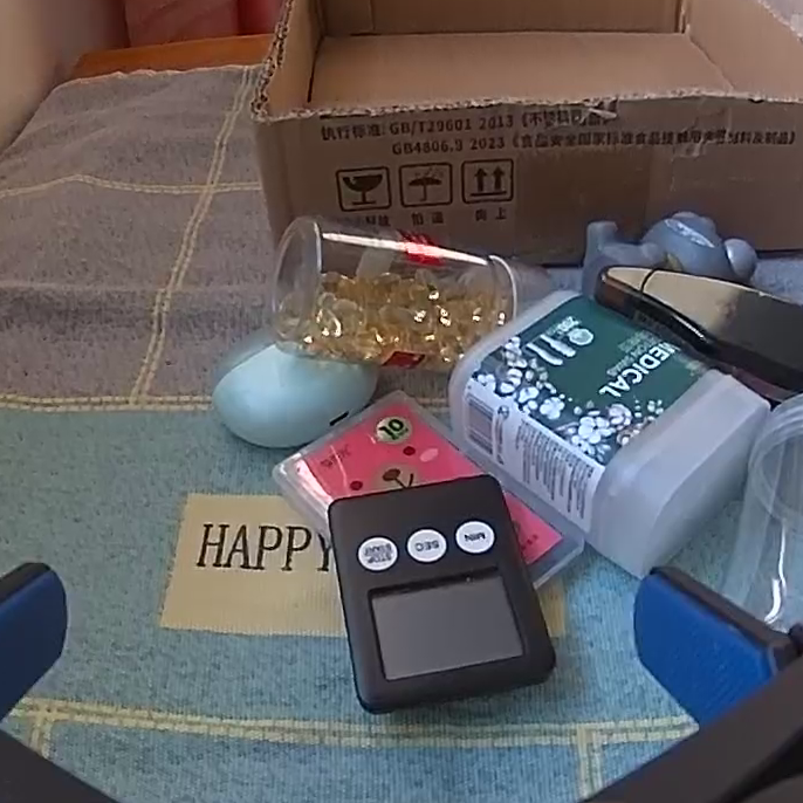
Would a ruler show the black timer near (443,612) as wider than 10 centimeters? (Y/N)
N
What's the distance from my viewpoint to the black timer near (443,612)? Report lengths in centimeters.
It's 22.5 centimeters away.
